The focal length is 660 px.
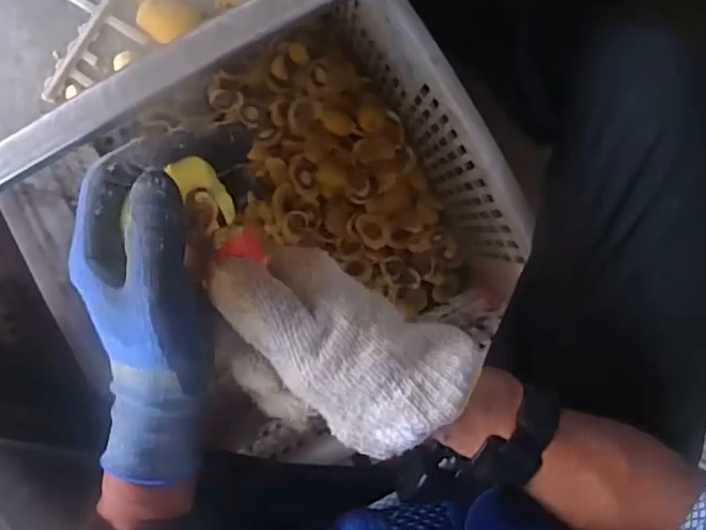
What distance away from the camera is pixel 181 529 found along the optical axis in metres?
0.421

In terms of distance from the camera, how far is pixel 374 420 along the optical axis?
311 mm

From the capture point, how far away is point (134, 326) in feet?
0.920

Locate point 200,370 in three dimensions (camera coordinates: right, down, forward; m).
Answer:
(-0.074, 0.053, 0.319)

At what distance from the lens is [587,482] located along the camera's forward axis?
33.2cm

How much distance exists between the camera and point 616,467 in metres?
0.330

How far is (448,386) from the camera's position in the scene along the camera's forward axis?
303mm

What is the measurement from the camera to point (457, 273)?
2.489 ft

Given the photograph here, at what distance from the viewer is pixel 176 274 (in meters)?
0.280

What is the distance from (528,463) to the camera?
328mm
